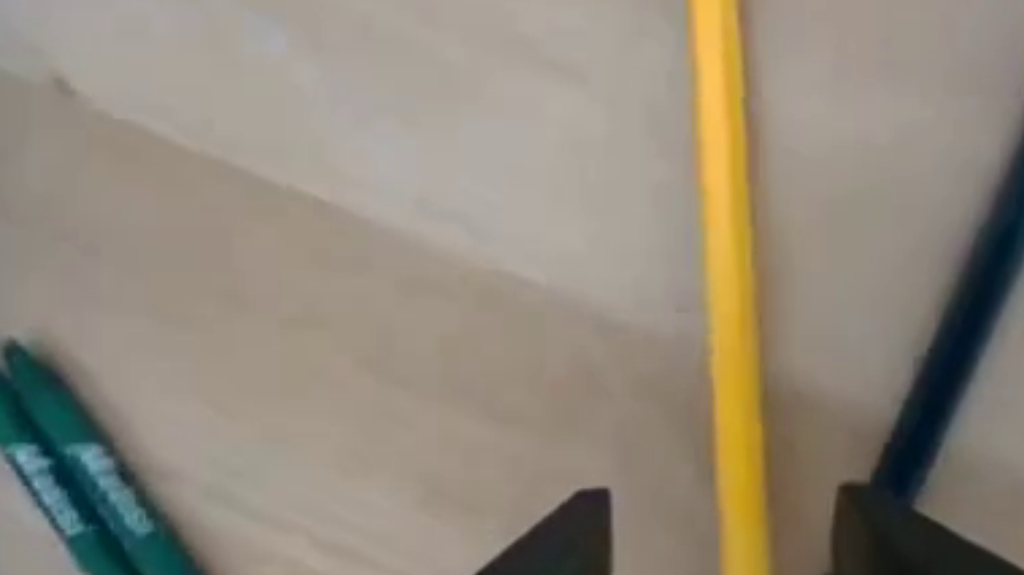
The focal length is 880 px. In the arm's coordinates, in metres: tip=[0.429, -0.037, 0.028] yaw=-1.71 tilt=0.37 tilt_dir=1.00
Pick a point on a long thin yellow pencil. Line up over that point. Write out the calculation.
Long thin yellow pencil: at (733, 344)
Where the gripper would land: (758, 463)
Error right in the picture ~ -0.004 m
Error up in the picture ~ 0.018 m
Picture right, in the arm's axes = (cos(yaw), sin(yaw)) = (cos(-1.71), sin(-1.71)) = (-0.139, -0.990)
Picture up, in the arm's axes = (-sin(yaw), cos(yaw)) = (0.990, -0.139)
Move = error right * picture right + error up * picture up = -0.004 * (-0.139, -0.990) + 0.018 * (0.990, -0.139) = (0.018, 0.001) m
New position = tip + move = (0.429, -0.037) + (0.018, 0.001) = (0.447, -0.036) m
Distance to move = sqrt(0.018**2 + 0.001**2) = 0.018 m
Lined up before moving (within 0.02 m)? 0.018 < 0.02, so yes
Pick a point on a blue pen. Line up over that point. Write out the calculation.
Blue pen: at (998, 260)
Where the gripper would land: (758, 463)
Error right in the picture ~ 0.031 m
Error up in the picture ~ 0.031 m
Picture right, in the arm's axes = (cos(yaw), sin(yaw)) = (cos(-1.71), sin(-1.71)) = (-0.139, -0.990)
Picture up, in the arm's axes = (-sin(yaw), cos(yaw)) = (0.990, -0.139)
Move = error right * picture right + error up * picture up = 0.031 * (-0.139, -0.990) + 0.031 * (0.990, -0.139) = (0.026, -0.035) m
New position = tip + move = (0.429, -0.037) + (0.026, -0.035) = (0.455, -0.072) m
Distance to move = sqrt(0.026**2 + (-0.035)**2) = 0.044 m
Lined up before moving (within 0.02 m)? 0.044 >= 0.02, so no
